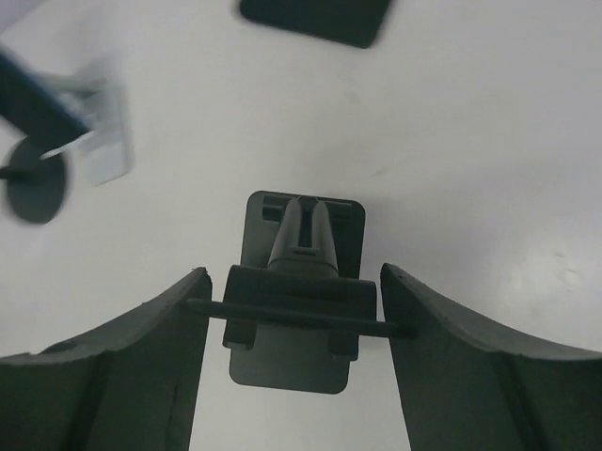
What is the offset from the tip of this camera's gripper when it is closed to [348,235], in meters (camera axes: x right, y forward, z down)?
(0.026, 0.047, -0.015)

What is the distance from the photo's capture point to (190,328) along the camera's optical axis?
117 mm

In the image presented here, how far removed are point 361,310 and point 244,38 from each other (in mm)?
321

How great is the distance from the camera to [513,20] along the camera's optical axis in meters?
0.257

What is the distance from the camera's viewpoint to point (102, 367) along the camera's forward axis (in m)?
0.066

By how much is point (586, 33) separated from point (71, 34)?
525 mm

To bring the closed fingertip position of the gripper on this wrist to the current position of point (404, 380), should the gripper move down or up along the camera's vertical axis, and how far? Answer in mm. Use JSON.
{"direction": "down", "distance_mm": 31}

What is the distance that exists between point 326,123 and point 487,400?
27.0 centimetres

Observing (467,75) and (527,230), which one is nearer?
(527,230)

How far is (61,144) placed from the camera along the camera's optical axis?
1.205 feet

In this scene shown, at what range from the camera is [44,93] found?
1.054 feet

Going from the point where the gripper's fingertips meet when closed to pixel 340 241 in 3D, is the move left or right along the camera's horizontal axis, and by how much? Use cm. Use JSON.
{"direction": "right", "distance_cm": 2.2}

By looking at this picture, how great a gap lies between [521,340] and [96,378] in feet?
0.267

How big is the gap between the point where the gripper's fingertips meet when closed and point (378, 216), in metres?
0.152

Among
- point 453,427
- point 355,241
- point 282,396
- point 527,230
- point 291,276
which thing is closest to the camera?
point 453,427

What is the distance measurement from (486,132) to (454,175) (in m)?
0.036

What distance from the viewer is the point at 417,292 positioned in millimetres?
110

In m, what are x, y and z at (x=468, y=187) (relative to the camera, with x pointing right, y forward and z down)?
(0.120, 0.262, -0.031)

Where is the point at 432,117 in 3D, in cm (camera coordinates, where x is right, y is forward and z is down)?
(9.8, 27.4, -8.5)

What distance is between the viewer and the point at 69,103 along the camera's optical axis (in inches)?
13.50

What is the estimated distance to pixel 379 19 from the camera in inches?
11.39

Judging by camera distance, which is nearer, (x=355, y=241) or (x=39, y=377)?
(x=39, y=377)

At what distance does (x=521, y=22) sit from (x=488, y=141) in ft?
0.281

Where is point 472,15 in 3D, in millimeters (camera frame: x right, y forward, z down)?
(126, 267, -158)

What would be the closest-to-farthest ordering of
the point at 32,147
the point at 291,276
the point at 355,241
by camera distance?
the point at 291,276, the point at 355,241, the point at 32,147

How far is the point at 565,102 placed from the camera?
0.793ft

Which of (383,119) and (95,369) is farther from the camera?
(383,119)
